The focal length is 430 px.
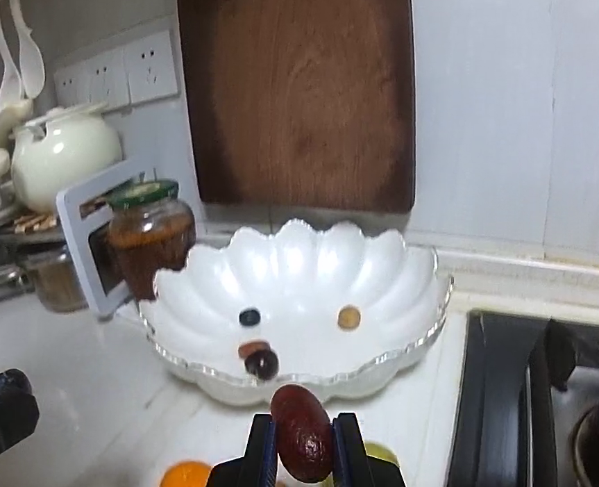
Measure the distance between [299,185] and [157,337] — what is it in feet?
0.777

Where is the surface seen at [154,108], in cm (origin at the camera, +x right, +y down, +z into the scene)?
(-19.9, -19.4, 55.5)

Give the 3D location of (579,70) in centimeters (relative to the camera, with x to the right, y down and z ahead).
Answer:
(28.0, -19.0, 34.6)

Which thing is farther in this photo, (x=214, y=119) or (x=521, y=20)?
(x=214, y=119)

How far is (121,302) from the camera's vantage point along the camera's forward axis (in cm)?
50.8

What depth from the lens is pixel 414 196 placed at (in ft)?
1.455

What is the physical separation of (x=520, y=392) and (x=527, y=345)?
2.77 inches

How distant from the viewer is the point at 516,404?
0.295 m

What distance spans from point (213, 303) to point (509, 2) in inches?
17.71

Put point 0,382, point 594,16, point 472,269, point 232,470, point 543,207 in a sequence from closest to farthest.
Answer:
point 232,470 → point 0,382 → point 594,16 → point 543,207 → point 472,269

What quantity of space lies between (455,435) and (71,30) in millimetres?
730

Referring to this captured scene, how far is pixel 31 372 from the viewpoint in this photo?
40.3cm

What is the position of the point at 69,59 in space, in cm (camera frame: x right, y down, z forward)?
(-36.0, -30.8, 57.1)

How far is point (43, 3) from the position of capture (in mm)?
546

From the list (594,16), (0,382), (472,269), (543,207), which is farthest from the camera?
(472,269)

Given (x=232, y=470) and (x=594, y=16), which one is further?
(x=594, y=16)

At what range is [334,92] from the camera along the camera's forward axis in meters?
0.430

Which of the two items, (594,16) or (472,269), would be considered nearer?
(594,16)

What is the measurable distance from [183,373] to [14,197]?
0.444m

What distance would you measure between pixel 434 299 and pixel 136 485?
0.294 metres

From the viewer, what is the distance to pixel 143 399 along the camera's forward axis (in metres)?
0.352

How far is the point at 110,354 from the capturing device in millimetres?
421

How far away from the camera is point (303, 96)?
0.445 metres
